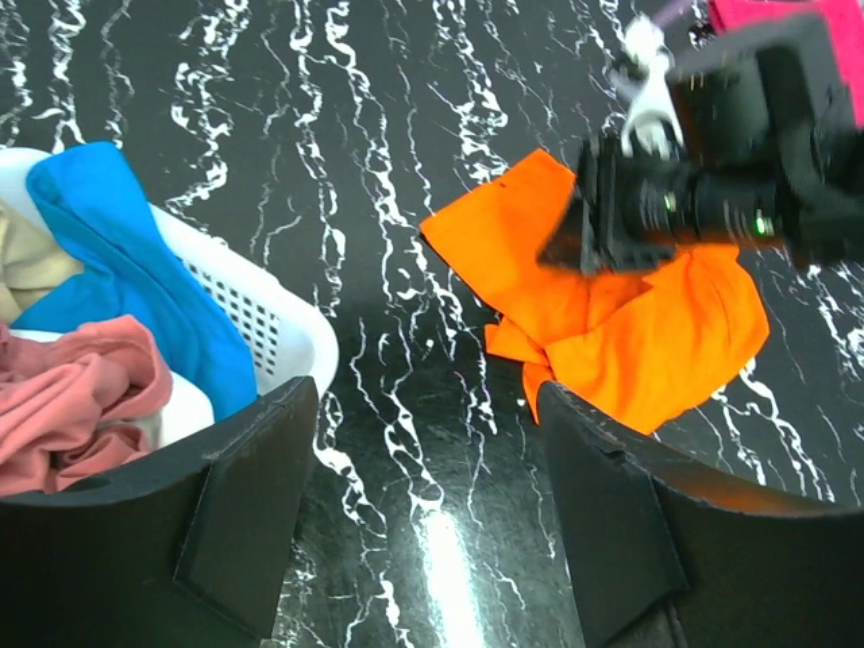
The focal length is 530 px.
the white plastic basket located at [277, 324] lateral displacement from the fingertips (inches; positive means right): -3.9
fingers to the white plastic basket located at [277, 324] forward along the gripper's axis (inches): 5.4
